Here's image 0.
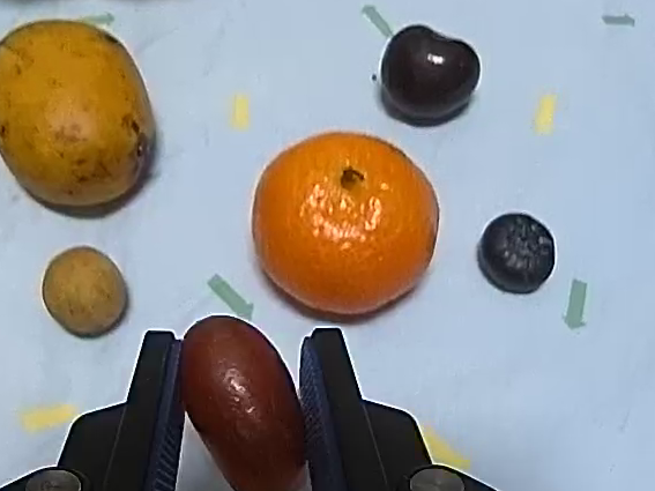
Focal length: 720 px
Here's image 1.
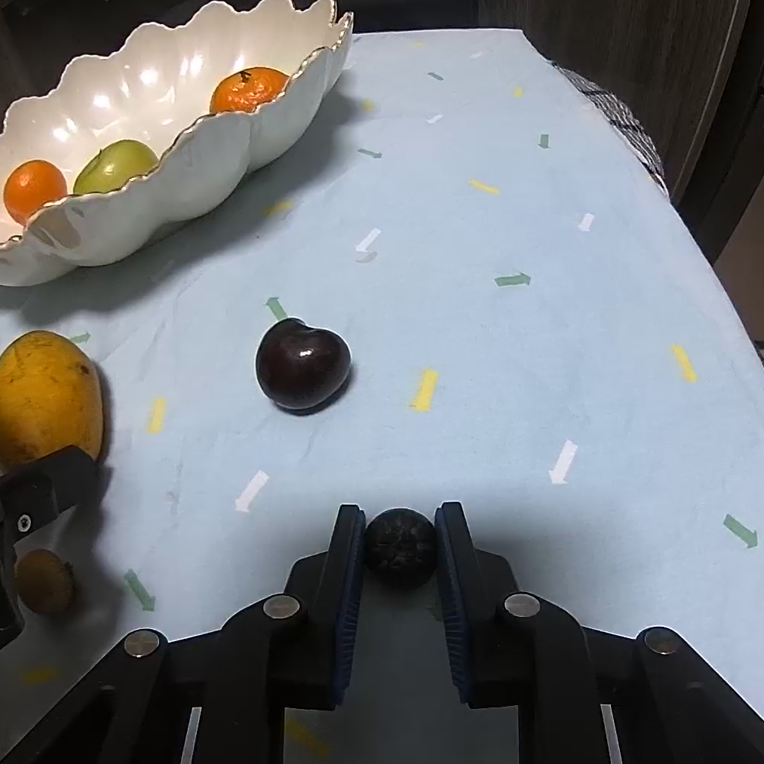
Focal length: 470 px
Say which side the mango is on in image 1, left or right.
Left.
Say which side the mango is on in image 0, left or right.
Left.
